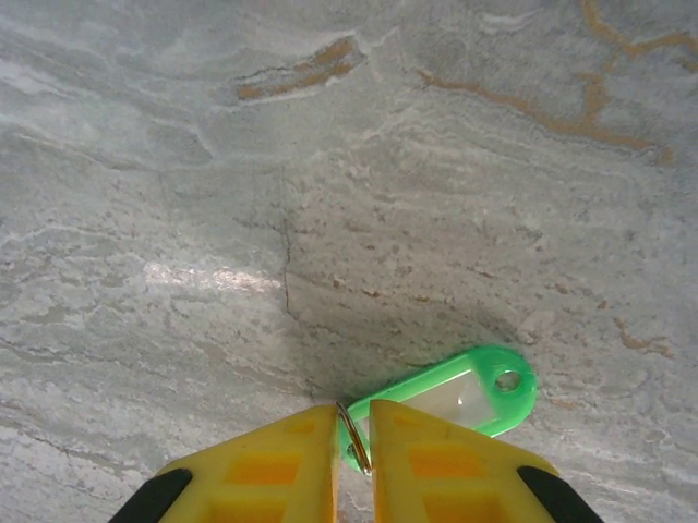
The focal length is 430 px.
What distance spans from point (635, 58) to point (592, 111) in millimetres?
10

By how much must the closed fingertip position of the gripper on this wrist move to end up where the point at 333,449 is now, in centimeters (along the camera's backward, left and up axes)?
(1.2, 0.4, 0.0)

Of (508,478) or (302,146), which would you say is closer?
(508,478)

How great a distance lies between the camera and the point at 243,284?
0.094m

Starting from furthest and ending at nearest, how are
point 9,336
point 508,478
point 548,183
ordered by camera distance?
1. point 9,336
2. point 548,183
3. point 508,478

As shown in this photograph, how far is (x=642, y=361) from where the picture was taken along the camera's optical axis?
0.303 ft

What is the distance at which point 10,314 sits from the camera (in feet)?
0.337

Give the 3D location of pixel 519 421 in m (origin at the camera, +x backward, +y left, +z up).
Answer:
(-0.098, -0.039, -0.037)

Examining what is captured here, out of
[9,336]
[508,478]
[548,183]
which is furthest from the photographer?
[9,336]

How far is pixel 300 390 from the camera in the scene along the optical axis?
0.339 feet

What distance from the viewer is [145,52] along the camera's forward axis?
0.256 ft

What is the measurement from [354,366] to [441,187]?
0.149ft

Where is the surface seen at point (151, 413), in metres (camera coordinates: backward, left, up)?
(-0.110, 0.052, -0.040)

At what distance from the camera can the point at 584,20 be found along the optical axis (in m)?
0.070

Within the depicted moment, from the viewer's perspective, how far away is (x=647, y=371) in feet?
0.306

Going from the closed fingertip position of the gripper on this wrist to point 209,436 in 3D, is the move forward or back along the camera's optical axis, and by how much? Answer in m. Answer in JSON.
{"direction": "forward", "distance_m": 0.018}

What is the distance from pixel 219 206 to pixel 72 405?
72 mm

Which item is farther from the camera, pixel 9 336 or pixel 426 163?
pixel 9 336

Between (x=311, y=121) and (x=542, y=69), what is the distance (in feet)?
0.137

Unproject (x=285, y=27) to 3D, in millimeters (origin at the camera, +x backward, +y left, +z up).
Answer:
(-75, 12, 41)

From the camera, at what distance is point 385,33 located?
7.4 centimetres

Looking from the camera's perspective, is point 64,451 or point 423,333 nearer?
point 423,333

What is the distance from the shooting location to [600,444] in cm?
10.1

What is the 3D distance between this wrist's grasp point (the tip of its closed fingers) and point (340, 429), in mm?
11

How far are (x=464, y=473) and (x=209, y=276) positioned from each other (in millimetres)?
64

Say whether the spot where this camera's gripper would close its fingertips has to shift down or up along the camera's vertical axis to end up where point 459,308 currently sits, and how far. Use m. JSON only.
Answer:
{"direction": "up", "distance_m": 0.025}

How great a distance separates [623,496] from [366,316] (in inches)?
3.22
